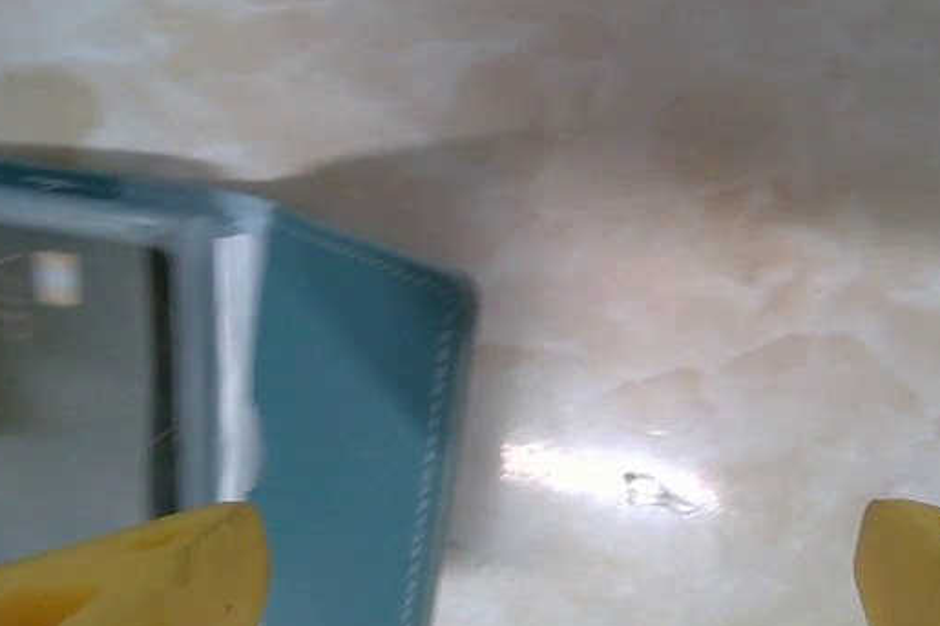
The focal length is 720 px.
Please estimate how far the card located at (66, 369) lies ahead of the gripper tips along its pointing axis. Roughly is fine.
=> 61 millimetres
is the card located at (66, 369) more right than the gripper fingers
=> no
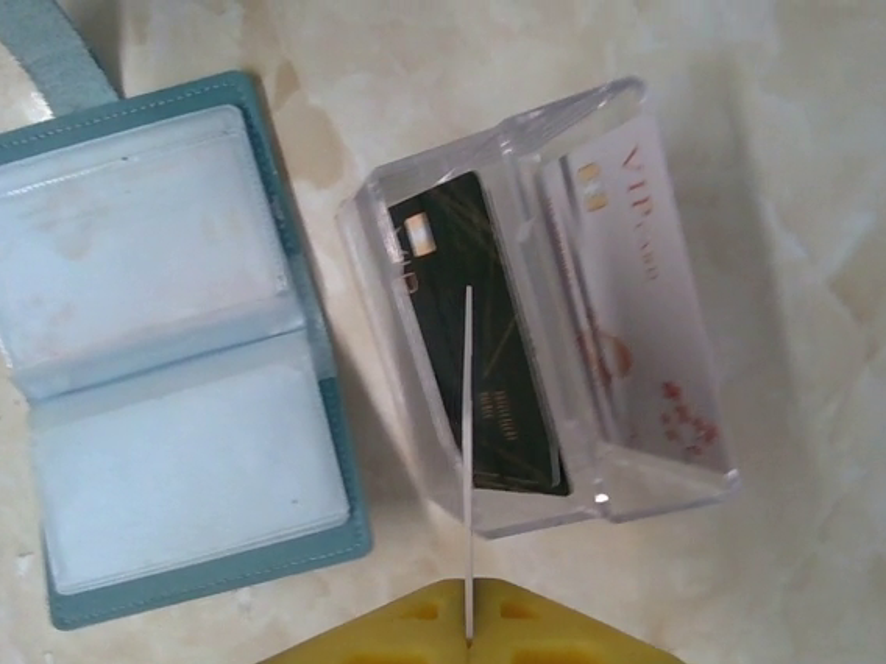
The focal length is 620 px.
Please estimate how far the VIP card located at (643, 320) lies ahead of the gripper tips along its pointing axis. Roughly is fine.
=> 76 millimetres
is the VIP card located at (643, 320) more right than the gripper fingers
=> yes
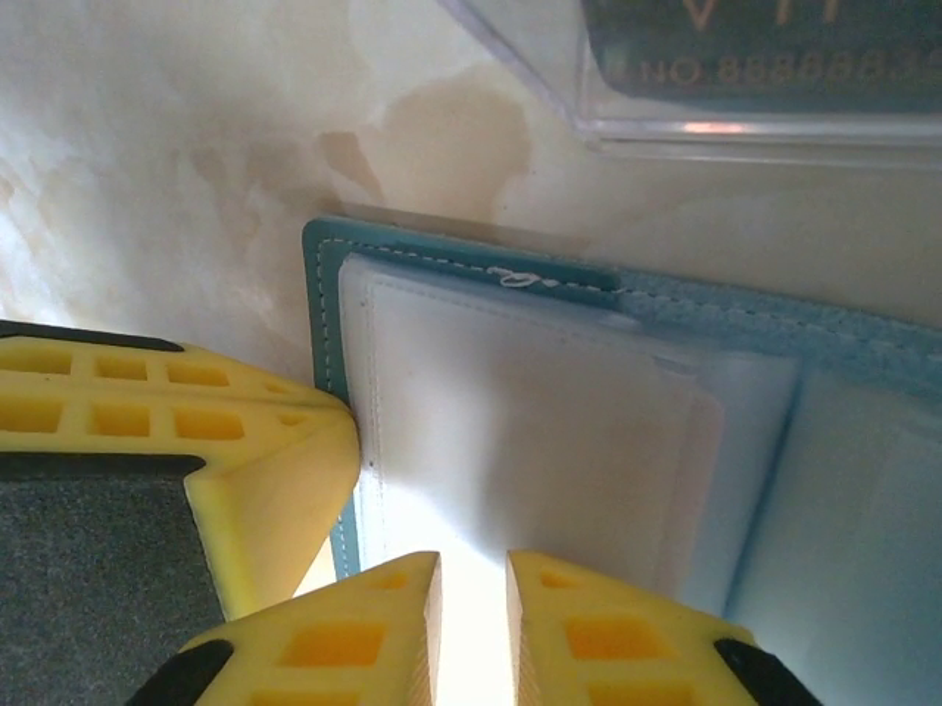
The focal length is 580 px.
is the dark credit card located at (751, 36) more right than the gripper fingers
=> yes
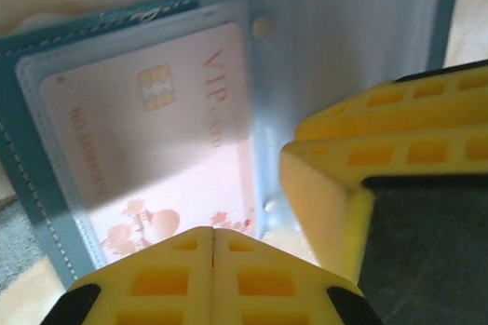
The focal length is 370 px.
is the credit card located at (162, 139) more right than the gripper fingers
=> no
